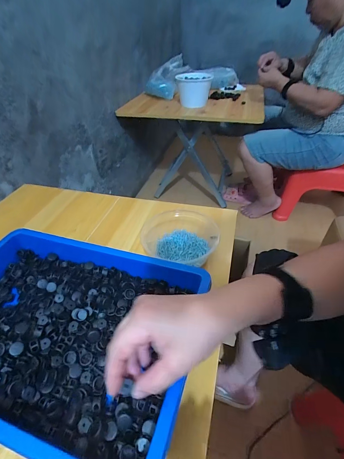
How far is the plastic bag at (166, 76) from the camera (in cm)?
124.3
